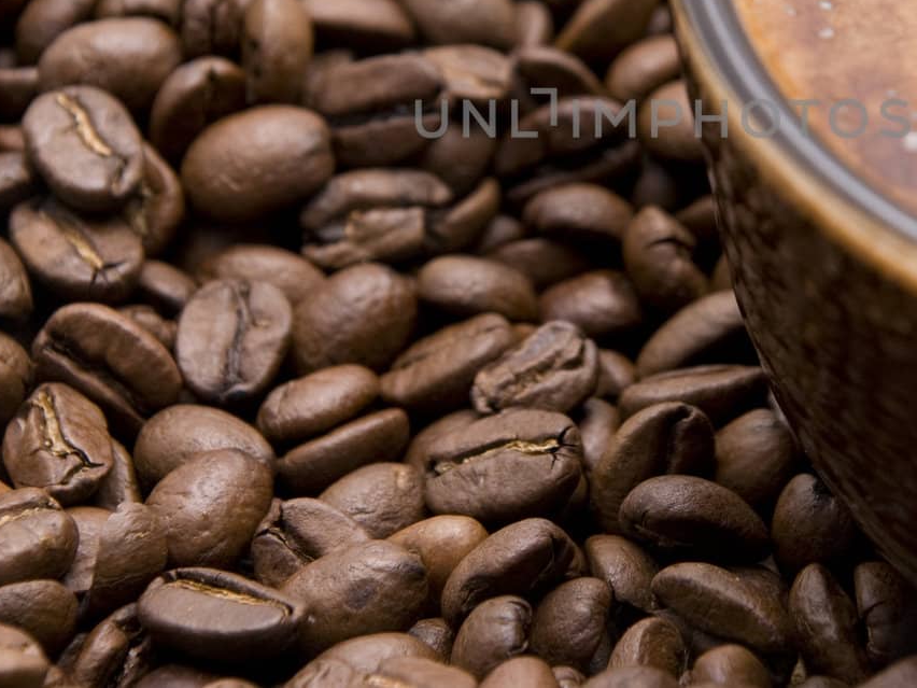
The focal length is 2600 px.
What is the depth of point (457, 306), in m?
0.207
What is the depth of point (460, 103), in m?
0.216
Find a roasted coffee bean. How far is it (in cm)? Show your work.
Position in the image: (219, 615)
Opposite edges: (139, 604), (301, 625)
Apparent size = √((301 - 139)² + (625 - 604)²) = 163 px
Real size ≈ 1.1 cm
Depth = focal length × real size / apparent size = 2600 × 1.1 / 163 = 17.5 cm
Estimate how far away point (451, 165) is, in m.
0.215
